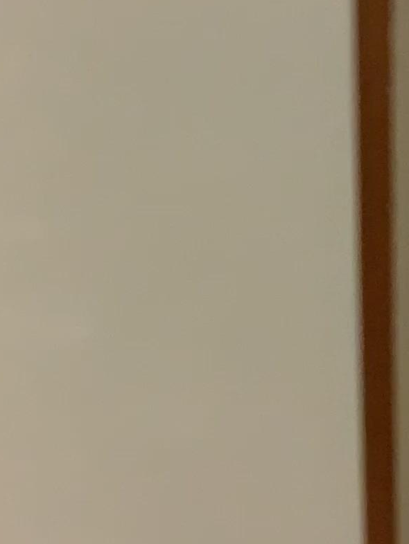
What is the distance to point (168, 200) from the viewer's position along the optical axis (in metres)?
0.46

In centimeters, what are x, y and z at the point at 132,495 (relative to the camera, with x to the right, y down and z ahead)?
(-3, 10, 52)

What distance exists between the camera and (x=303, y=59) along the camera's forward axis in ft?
1.45

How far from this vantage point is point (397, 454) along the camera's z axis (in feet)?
3.01

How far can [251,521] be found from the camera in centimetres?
53

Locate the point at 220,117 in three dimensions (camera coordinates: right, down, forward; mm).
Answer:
(7, -64, 449)

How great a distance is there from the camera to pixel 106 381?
0.49 metres

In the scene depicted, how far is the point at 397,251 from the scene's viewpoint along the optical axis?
729mm

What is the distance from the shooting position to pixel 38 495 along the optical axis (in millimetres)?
516

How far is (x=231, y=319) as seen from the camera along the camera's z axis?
484mm

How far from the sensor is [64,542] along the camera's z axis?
0.53m
